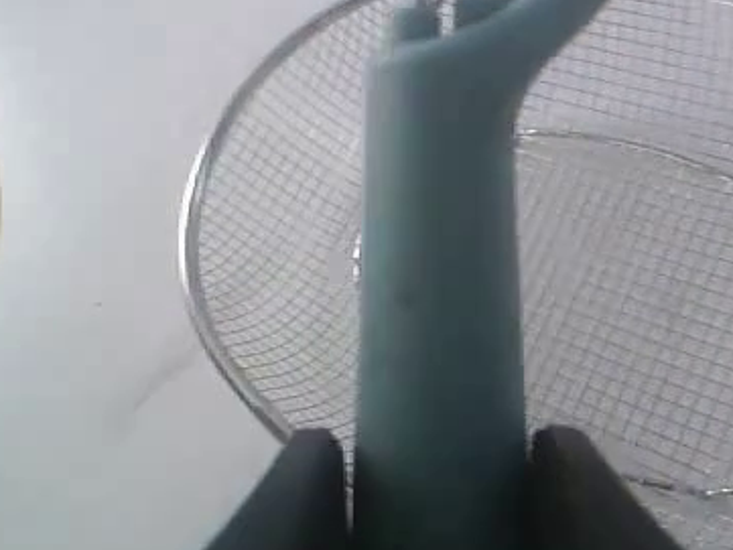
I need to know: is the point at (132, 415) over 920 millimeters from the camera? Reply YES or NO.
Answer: NO
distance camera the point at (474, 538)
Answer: 106 millimeters
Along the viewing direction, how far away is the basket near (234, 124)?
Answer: 408 millimeters
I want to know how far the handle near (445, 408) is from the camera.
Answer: 109 millimeters
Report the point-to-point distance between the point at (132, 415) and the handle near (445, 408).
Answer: 357 millimeters
